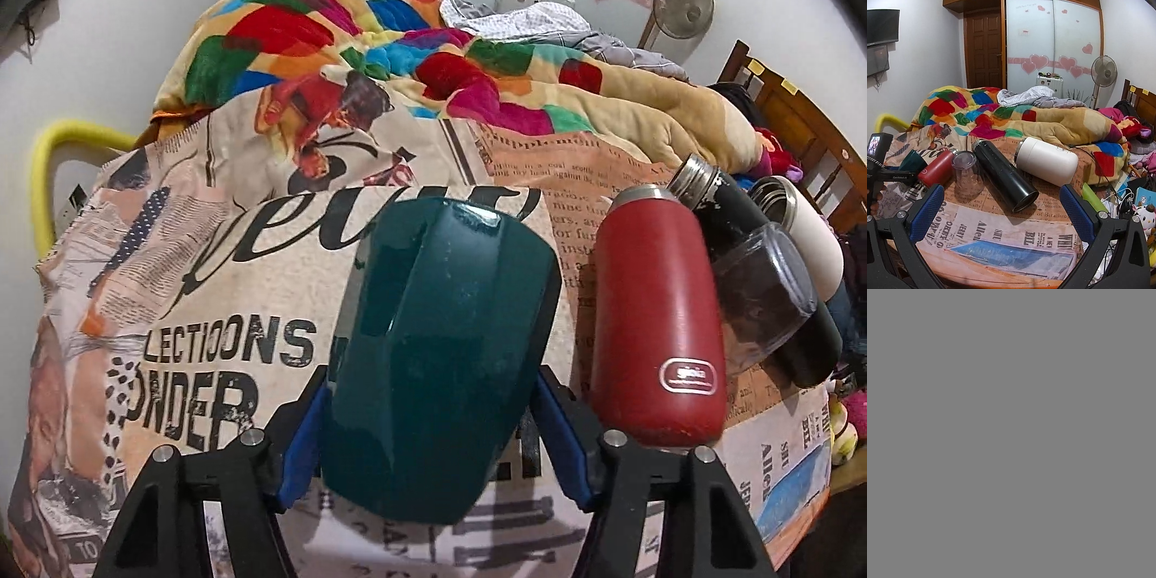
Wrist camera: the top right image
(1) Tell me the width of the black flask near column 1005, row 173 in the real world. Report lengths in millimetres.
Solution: About 59 millimetres, judging by the image.
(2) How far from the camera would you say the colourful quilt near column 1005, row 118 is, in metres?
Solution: 0.791 metres from the camera.
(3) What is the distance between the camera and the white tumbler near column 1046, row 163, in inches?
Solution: Its depth is about 10.9 inches.
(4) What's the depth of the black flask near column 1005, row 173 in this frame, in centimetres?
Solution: Approximately 27.0 centimetres.
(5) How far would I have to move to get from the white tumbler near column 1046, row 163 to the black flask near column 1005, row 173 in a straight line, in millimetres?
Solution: Around 89 millimetres.
